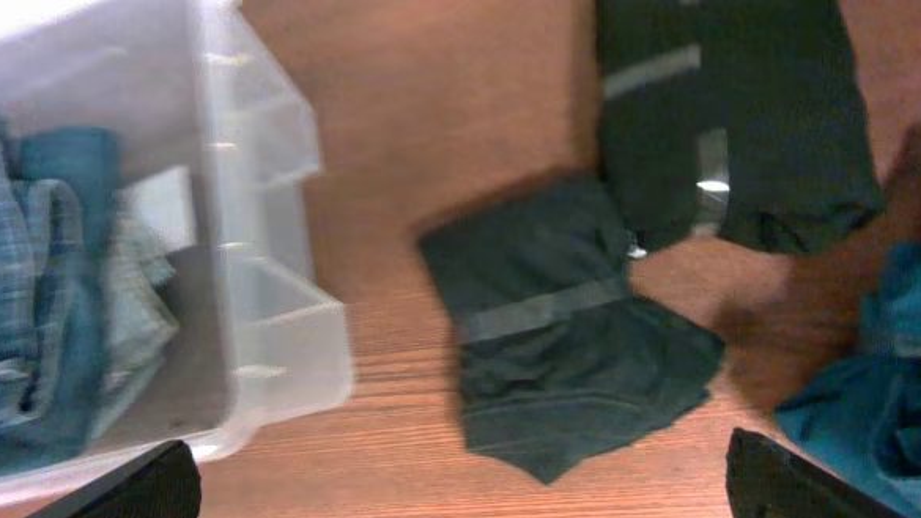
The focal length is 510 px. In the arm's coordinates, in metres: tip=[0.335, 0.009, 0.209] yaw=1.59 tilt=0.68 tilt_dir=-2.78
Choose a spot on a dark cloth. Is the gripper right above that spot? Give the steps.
Dark cloth: pixel (865, 418)
Spot straight below the gripper: (532, 417)
Gap right in the image ≈ 0.145 m
Gap up in the image ≈ 0.002 m
Image right, in the arm's axes = (cos(yaw), sin(yaw)) = (cos(1.59), sin(1.59)) = (-0.019, 1.000)
Image up, in the arm's axes = (-sin(yaw), cos(yaw)) = (-1.000, -0.019)
Move = gap right * image right + gap up * image up = 0.145 * (-0.019, 1.000) + 0.002 * (-1.000, -0.019) = (-0.005, 0.145) m
Target = tip + move = (0.335, 0.009) + (-0.005, 0.145) = (0.330, 0.154) m
Length of the move = sqrt((-0.005)^2 + 0.145^2) = 0.145 m
Lined up (within 0.02 m)? 0.145 >= 0.02, so no
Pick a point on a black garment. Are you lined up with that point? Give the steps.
Black garment: pixel (589, 364)
Spot straight below the gripper: (532, 417)
Gap right in the image ≈ 0.031 m
Gap up in the image ≈ 0.026 m
Image right, in the arm's axes = (cos(yaw), sin(yaw)) = (cos(1.59), sin(1.59)) = (-0.019, 1.000)
Image up, in the arm's axes = (-sin(yaw), cos(yaw)) = (-1.000, -0.019)
Move = gap right * image right + gap up * image up = 0.031 * (-0.019, 1.000) + 0.026 * (-1.000, -0.019) = (-0.027, 0.031) m
Target = tip + move = (0.335, 0.009) + (-0.027, 0.031) = (0.308, 0.040) m
Length of the move = sqrt((-0.027)^2 + 0.031^2) = 0.041 m
Lined up (within 0.02 m)? 0.041 >= 0.02, so no
